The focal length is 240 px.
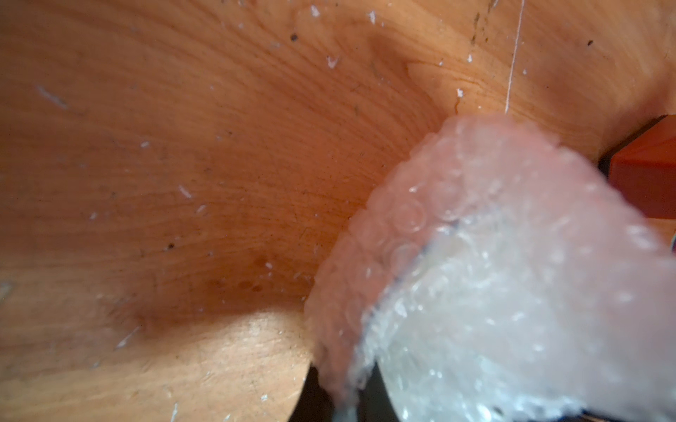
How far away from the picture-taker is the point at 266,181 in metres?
0.096

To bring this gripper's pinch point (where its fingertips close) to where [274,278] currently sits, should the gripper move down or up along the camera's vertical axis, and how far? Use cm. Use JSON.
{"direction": "up", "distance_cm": 2.1}

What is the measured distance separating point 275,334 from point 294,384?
30 millimetres

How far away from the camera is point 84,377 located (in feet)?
0.264

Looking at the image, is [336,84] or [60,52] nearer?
[60,52]

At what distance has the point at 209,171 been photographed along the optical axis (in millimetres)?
86

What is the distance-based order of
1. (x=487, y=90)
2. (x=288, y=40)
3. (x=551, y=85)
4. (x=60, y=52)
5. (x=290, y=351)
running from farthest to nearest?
1. (x=551, y=85)
2. (x=487, y=90)
3. (x=290, y=351)
4. (x=288, y=40)
5. (x=60, y=52)

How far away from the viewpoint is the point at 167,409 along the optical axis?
0.094 metres

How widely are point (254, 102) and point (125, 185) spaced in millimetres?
50

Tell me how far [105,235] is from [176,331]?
0.041 metres

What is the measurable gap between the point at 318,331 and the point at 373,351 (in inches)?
0.79

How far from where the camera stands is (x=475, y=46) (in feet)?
0.435

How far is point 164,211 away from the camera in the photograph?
0.083 metres

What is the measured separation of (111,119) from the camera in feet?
0.238

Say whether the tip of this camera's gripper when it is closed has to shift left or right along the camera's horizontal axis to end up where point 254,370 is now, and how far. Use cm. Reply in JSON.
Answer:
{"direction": "left", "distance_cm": 3.9}

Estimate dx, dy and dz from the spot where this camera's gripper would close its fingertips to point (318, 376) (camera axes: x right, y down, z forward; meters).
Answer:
(-0.006, -0.004, -0.027)

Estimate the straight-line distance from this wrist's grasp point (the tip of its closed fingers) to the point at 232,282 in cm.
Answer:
4.9

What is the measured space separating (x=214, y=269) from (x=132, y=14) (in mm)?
81

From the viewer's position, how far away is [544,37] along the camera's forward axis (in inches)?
6.22

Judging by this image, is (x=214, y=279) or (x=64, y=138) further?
(x=214, y=279)

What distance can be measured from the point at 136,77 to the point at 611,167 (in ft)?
1.172

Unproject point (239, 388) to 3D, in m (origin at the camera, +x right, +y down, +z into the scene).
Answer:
(-0.045, 0.077, 0.106)

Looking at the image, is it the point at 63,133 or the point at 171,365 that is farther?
the point at 171,365

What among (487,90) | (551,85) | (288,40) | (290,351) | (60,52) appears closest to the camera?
(60,52)

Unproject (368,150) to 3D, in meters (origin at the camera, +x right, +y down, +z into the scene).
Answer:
(0.014, -0.025, 0.114)

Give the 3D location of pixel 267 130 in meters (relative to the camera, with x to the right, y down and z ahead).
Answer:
(-0.028, -0.028, 0.092)

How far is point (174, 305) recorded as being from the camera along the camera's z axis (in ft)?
0.291
